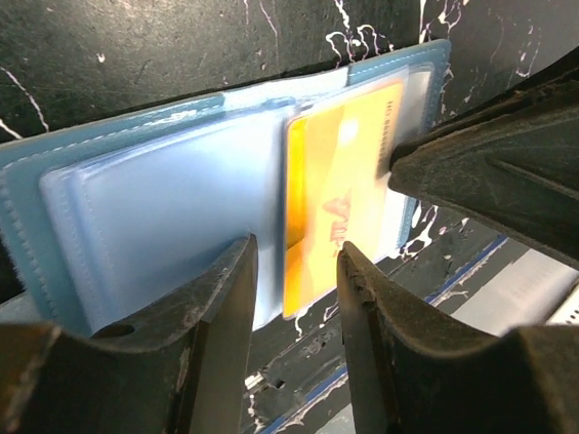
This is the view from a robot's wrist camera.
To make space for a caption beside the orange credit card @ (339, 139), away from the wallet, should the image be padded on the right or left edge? right
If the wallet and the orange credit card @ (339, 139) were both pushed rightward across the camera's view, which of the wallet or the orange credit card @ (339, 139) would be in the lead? the orange credit card
